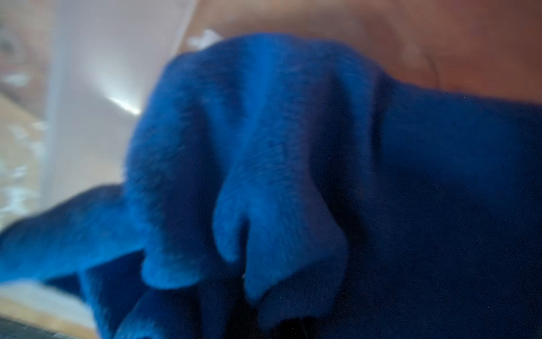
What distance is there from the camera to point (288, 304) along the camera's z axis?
70 millimetres

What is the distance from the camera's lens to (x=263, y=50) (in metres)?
0.07

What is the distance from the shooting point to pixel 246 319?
2.53 inches

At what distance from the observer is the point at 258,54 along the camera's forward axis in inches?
2.75

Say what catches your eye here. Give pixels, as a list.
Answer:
- blue cloth (263, 147)

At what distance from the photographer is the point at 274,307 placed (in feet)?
0.21

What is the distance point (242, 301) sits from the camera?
0.251ft

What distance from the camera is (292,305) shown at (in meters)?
0.07

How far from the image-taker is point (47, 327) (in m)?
0.21
